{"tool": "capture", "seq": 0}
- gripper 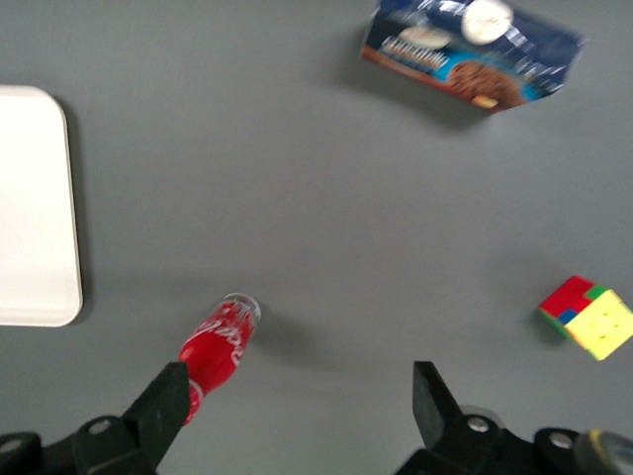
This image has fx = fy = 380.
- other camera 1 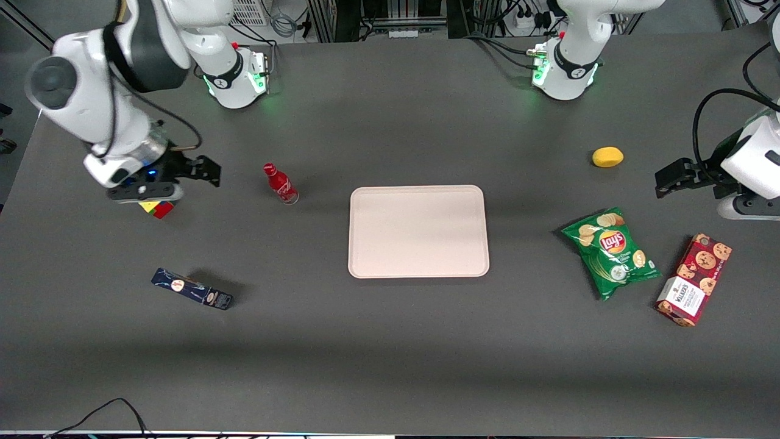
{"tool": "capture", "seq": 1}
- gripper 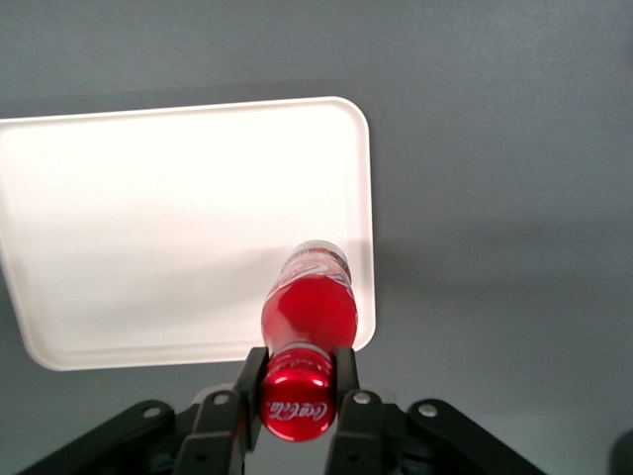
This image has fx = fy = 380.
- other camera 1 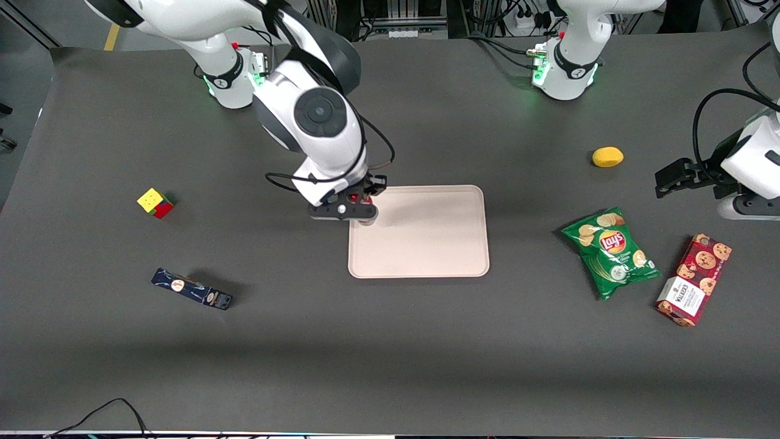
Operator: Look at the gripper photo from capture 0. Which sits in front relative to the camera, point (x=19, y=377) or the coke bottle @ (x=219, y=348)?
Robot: The coke bottle @ (x=219, y=348)
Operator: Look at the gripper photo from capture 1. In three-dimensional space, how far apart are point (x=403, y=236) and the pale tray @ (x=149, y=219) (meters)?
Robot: Roughly 0.268 m
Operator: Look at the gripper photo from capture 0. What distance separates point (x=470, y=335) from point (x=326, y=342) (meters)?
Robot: Roughly 0.169 m
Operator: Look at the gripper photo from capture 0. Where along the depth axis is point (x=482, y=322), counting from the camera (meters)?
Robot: Roughly 0.444 m
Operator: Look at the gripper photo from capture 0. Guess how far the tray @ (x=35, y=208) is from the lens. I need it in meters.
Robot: Roughly 0.425 m
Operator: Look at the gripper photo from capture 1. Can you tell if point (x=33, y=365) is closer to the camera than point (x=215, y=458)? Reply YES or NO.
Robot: NO
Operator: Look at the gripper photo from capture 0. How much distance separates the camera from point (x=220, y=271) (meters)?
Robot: Roughly 0.438 m
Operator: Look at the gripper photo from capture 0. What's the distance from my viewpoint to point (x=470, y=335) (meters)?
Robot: Roughly 0.448 m
